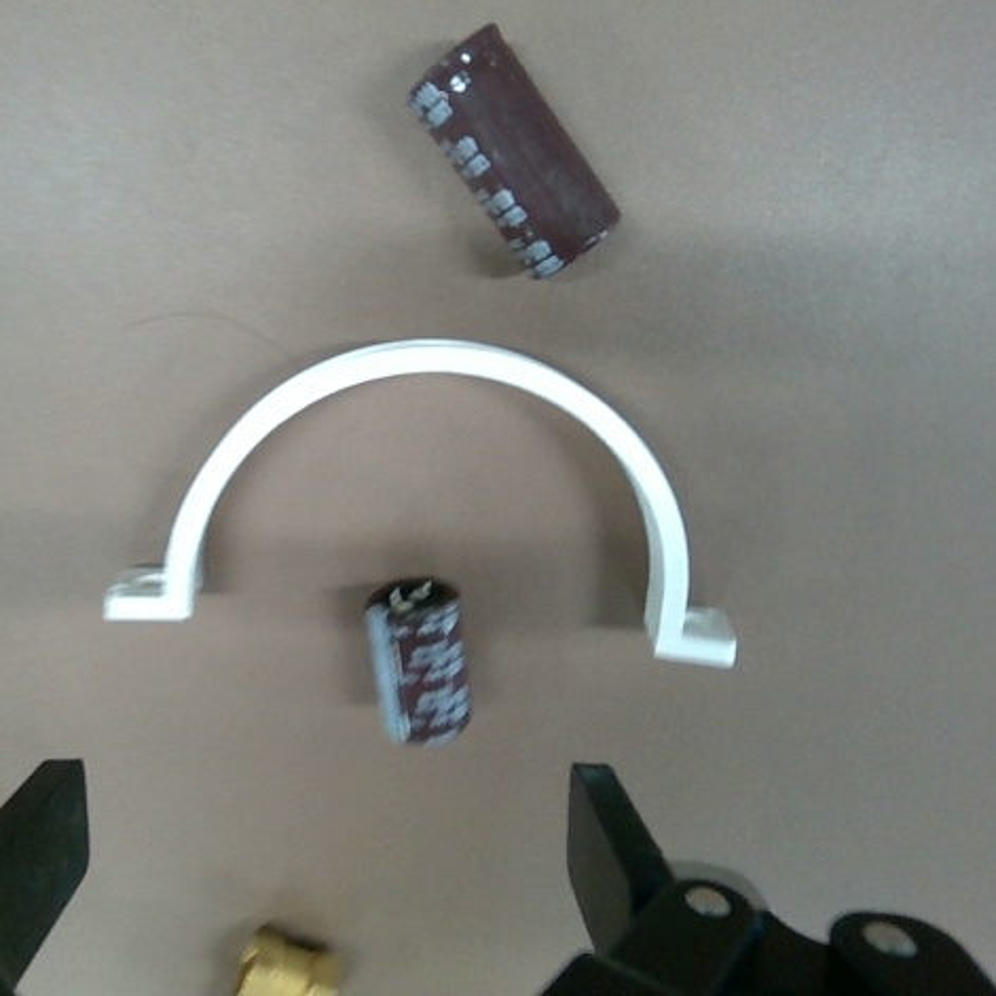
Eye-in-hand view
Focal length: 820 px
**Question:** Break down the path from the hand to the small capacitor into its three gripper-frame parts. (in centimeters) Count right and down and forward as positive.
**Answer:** [+2.3, -0.4, +9.3]

